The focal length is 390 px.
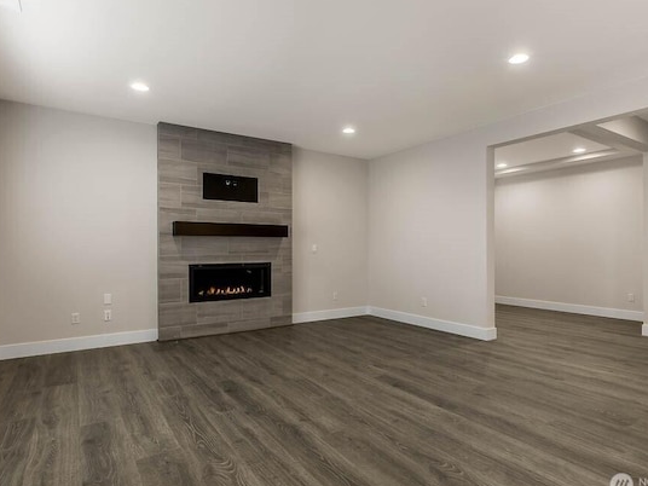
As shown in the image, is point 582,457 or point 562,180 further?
point 562,180

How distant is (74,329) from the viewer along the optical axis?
465 centimetres

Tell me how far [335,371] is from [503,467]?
187cm

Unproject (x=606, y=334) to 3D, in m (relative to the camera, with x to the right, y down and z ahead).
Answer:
(3.85, 1.25, 5.12)

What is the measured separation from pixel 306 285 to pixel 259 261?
0.95 metres

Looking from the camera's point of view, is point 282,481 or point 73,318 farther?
point 73,318

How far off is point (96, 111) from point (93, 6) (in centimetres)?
235

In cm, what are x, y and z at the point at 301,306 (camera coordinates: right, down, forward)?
(-35, 102, 624)

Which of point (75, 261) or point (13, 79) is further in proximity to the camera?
point (75, 261)

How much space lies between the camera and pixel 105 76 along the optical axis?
3675 mm

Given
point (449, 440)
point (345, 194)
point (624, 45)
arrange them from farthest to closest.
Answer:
point (345, 194), point (624, 45), point (449, 440)

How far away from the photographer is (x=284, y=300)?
5.96 metres

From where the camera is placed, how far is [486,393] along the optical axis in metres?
3.08

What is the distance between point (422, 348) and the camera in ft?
14.8

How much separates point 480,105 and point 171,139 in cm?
381

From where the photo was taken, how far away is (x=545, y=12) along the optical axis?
2.51 metres

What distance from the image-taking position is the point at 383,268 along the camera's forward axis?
6625mm

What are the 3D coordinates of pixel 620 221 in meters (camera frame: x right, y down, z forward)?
(4.94, -0.35, 6.25)

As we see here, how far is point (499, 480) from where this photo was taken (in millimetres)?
1914

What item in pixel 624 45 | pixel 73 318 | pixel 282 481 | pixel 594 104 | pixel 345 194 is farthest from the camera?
pixel 345 194

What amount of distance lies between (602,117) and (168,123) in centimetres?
493

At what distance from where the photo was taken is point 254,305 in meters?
5.72

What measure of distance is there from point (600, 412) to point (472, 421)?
3.17ft
